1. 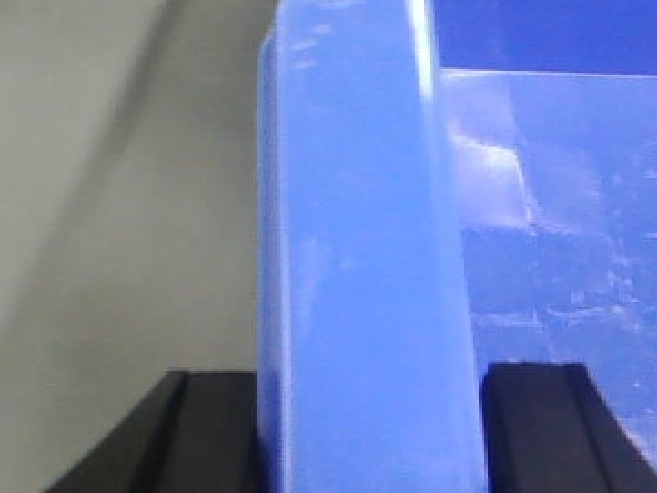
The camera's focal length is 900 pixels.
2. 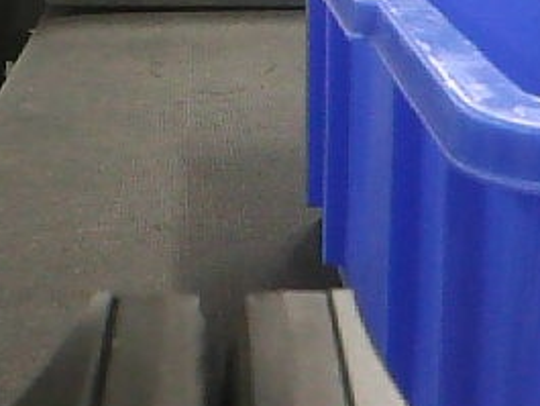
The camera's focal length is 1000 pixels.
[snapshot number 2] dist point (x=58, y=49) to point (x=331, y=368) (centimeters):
84
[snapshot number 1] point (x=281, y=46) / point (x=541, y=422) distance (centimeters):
6
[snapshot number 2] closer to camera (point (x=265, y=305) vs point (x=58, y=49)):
point (x=265, y=305)
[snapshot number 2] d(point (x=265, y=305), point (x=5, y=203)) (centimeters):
52
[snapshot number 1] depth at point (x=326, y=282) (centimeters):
11
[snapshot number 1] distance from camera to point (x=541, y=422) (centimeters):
10
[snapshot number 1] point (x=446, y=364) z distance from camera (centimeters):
10
